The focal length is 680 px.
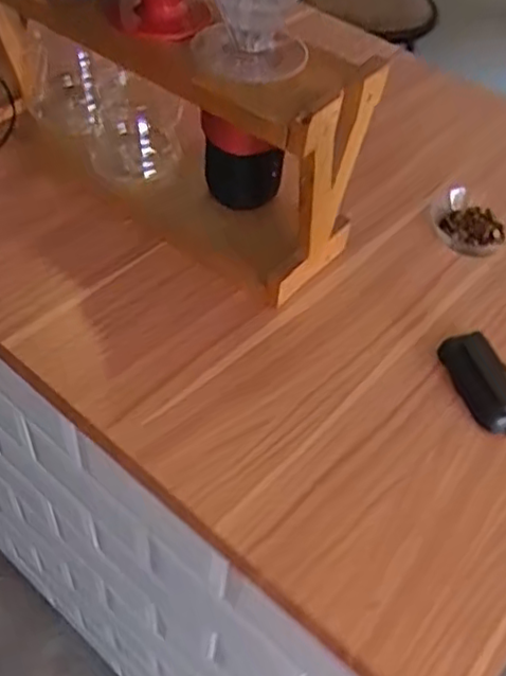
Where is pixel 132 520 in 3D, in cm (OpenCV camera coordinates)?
(-12.1, 18.4, 67.6)

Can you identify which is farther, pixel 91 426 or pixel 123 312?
pixel 123 312

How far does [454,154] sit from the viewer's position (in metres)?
0.875

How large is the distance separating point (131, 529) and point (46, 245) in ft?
1.003

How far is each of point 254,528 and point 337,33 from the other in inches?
34.26

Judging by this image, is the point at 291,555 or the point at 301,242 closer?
the point at 291,555

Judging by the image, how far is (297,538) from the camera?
523mm

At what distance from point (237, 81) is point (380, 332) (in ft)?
0.888

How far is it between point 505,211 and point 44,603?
1.191m

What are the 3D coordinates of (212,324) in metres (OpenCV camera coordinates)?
(-0.040, -0.012, 0.675)

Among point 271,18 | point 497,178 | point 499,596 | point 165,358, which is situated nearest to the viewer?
point 499,596

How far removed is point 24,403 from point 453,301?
1.492 ft

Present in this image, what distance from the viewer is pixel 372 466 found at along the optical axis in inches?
22.72

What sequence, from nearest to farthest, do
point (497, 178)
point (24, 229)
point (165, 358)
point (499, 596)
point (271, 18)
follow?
point (499, 596), point (271, 18), point (165, 358), point (24, 229), point (497, 178)

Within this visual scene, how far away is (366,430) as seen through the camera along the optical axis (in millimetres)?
601

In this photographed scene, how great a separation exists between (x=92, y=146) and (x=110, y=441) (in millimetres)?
358

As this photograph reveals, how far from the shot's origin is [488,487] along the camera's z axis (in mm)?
573

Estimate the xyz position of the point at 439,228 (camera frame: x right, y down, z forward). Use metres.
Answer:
(0.212, -0.123, 0.786)

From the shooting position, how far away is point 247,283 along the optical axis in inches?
27.42

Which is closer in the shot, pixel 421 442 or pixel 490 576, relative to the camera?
pixel 490 576

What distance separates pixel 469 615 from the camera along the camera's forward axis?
49.9 centimetres

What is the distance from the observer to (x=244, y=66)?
1.965 ft

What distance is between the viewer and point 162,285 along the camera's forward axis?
698 mm
